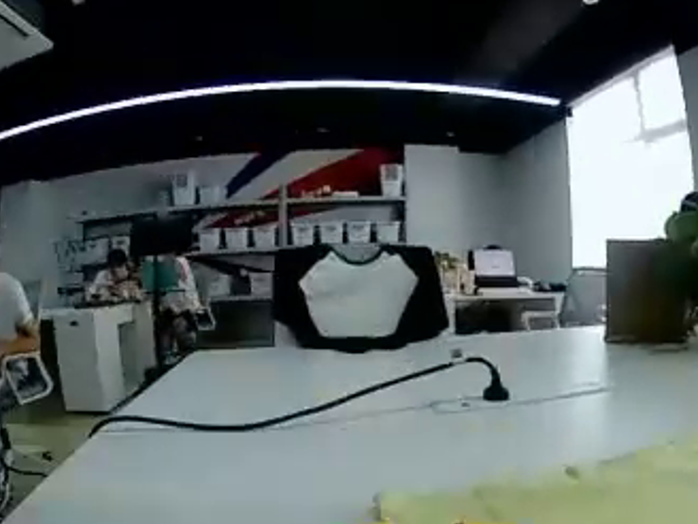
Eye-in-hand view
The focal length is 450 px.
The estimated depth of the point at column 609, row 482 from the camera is 28.2 centimeters.
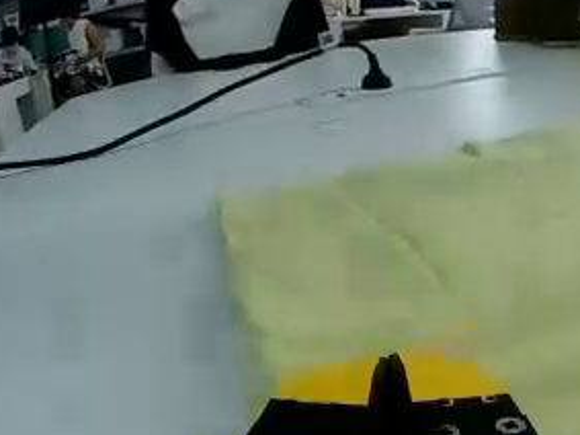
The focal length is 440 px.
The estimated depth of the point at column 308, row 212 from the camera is 22.8 centimeters.
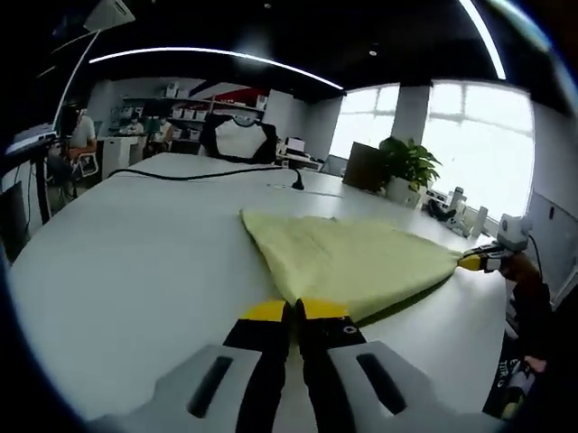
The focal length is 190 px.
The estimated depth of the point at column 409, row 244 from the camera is 28.4 centimeters.
